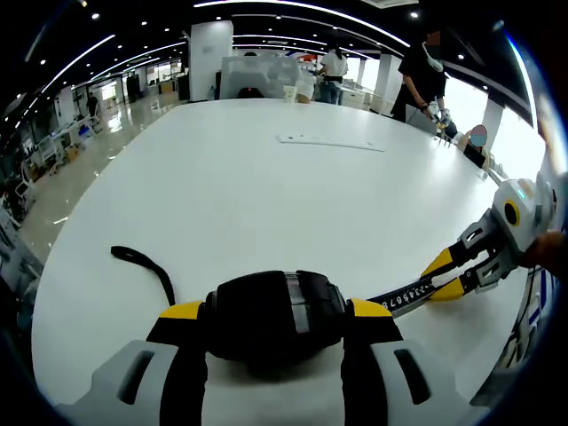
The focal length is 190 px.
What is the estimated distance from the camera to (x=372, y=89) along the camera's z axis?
14.602ft

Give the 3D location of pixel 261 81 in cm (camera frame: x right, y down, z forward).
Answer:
(-10.5, -75.0, 84.0)

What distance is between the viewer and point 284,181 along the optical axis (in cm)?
29.2

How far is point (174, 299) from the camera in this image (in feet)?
0.455

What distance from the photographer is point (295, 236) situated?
215 mm

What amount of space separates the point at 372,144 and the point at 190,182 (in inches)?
19.39

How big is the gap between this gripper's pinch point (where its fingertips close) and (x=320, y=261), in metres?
0.088

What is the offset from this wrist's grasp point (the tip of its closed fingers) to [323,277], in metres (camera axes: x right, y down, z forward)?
(0.020, -0.026, -0.021)

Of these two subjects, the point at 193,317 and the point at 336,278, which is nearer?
the point at 193,317

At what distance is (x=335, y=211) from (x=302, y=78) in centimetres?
81.7

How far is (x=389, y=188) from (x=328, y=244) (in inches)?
7.96

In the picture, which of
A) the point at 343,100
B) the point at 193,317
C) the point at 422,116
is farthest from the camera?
the point at 343,100

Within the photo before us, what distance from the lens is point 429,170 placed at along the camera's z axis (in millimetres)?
429

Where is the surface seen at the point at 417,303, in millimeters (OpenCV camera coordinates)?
(154, 97, 152)

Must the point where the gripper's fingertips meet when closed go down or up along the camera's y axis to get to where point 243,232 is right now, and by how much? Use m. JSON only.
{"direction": "up", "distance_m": 0.041}

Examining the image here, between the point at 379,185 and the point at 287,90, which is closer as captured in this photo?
the point at 379,185

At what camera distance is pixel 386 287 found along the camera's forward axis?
0.173 meters

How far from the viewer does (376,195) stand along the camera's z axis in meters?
0.289

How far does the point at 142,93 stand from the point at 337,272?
20.680 feet

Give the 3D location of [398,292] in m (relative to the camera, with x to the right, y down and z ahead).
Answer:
(0.124, 0.080, 0.158)

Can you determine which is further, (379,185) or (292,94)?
(292,94)

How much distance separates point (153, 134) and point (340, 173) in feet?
1.795

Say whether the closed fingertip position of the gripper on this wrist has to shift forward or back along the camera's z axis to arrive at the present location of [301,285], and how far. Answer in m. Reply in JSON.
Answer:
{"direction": "back", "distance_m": 0.031}

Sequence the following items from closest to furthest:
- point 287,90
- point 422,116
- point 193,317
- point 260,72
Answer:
point 193,317, point 287,90, point 260,72, point 422,116

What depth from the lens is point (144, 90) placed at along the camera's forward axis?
3.375 meters

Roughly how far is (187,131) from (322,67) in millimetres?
2888

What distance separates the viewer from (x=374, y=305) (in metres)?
0.090
